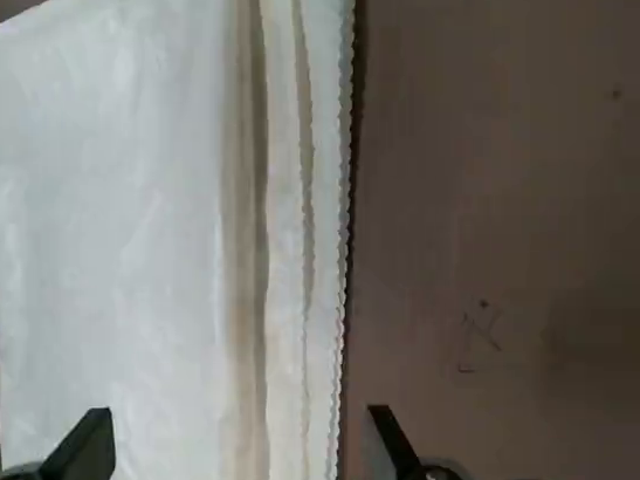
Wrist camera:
Along the gripper's axis, how far is the cloth at [158, 124] ahead of the jaws? Round it.
Answer: Roughly 5 inches ahead of the tips.
Determine whether the cloth at [158, 124] is positioned to the right of the gripper in the frame.
Answer: no
In the end effector frame, what up/down move lines me up with the cloth at [158, 124]? Round it.
Answer: Move 5 inches up.
